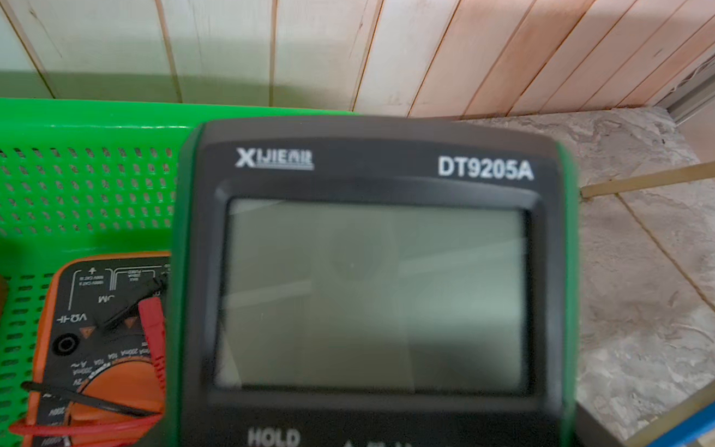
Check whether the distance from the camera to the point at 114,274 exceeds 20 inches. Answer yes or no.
No.
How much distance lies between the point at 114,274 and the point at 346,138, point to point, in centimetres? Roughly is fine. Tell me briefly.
The real-world distance between the point at 114,274 and the point at 346,138 is approximately 20 centimetres.
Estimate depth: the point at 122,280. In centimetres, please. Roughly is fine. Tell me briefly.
In camera coordinates, the point at 122,280 has a depth of 21 centimetres.
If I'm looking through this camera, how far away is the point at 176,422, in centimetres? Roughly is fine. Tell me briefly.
Looking through the camera, the point at 176,422 is about 7 centimetres away.
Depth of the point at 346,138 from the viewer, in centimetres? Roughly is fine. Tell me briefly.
The depth of the point at 346,138 is 7 centimetres.
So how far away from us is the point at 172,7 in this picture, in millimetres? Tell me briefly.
The range from the camera to the point at 172,7 is 217 millimetres.
